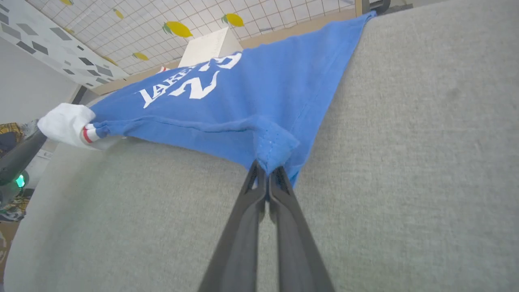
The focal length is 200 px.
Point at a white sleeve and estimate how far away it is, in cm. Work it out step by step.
Position in the image: (65, 124)
Endpoints: (72, 145), (84, 105)
Apparent size = sqrt((84 - 72)**2 + (145 - 105)**2) = 42 px
Actual size ~ 5.5 cm
Depth = focal length * actual size / apparent size = 200 * 5.5 / 42 = 26.2 cm
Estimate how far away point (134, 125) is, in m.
0.254
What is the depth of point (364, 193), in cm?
14.4
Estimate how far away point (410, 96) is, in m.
0.163
